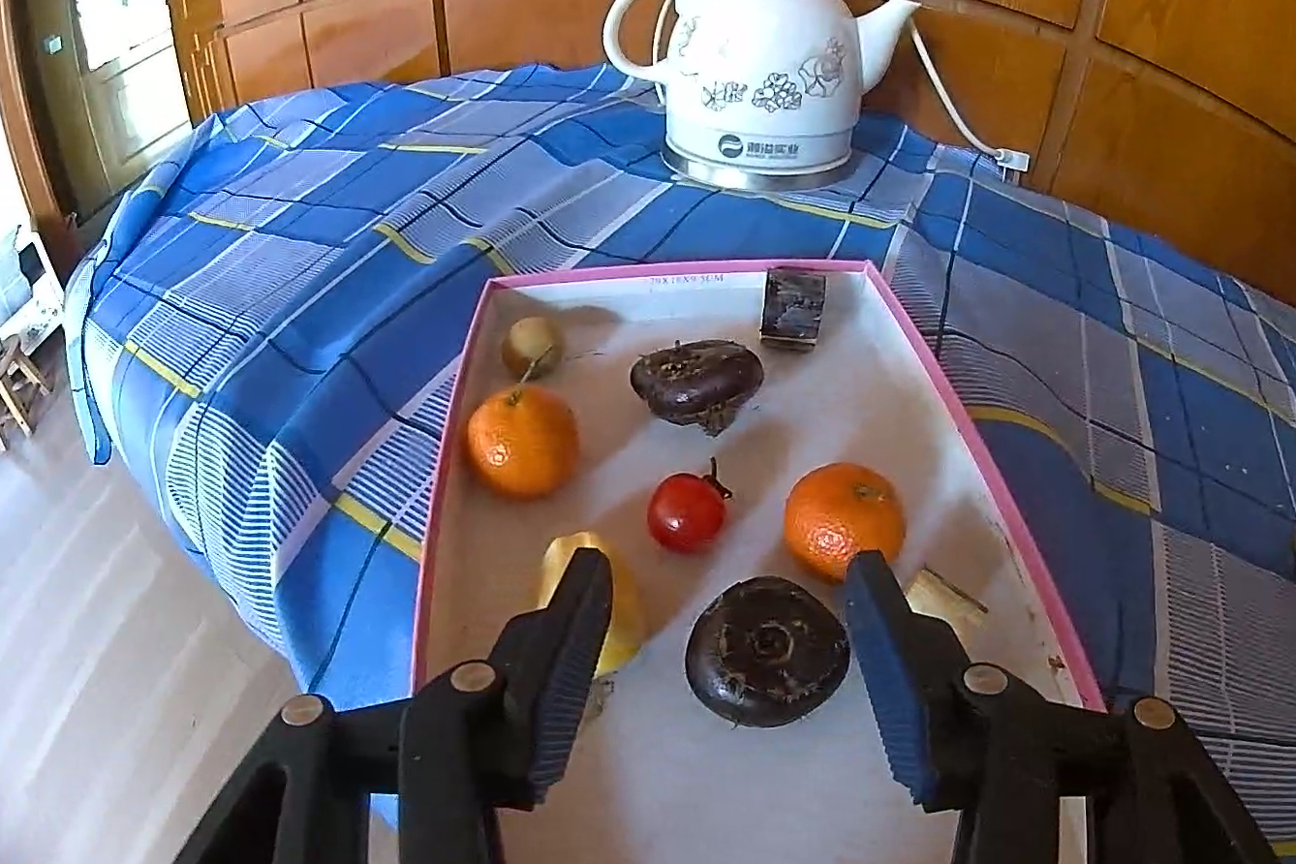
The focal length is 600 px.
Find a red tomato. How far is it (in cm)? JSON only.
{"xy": [685, 510], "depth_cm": 18.5}
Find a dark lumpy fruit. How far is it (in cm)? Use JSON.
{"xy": [698, 383], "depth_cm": 21.5}
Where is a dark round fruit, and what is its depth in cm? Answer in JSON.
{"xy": [766, 651], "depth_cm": 15.0}
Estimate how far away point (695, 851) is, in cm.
12.8
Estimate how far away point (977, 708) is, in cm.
6.9
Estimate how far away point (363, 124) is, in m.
0.531
